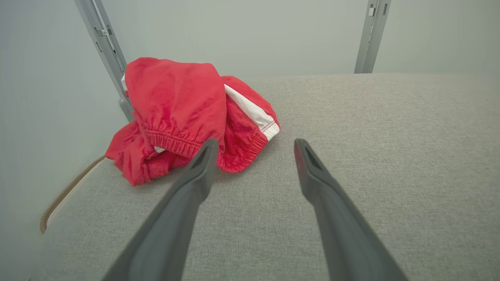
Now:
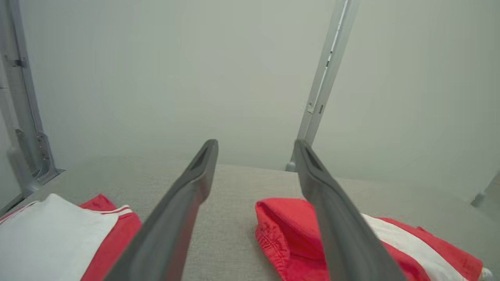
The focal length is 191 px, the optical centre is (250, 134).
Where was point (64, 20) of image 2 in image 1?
out of view
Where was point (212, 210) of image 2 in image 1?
[290, 94]
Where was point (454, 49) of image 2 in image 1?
out of view
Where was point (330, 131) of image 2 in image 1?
[399, 31]
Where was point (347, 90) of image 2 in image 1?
out of view
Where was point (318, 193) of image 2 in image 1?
on the gripper
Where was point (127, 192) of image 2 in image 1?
hidden
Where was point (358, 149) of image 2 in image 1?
[435, 48]
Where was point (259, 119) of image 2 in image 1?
[317, 33]
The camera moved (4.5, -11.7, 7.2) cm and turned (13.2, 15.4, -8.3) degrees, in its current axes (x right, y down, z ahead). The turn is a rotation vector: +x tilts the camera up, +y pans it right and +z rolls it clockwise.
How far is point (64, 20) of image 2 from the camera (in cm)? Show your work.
Match in image 1: out of view, so can't triangulate
Depth by eye ≈ 56.3 cm
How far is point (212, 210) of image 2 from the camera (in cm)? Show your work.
Match in image 1: (290, 94)
Lens distortion: small
With the camera's turn undone = (290, 94) rotated by (-13.2, -15.4, 8.3) degrees = (240, 141)
Parallax in y = 141 − 210 = -69 px
Pixels from centre = 141 − 134 = 7 px
Depth = (focal length × move down − pixels from centre × move ahead) ÷ parallax = (191 × (-11.7) − 7 × 7.2) ÷ (-69) = (-2234.7 − 50.4) ÷ (-69) = -2285.1 ÷ (-69) = 33.1 cm
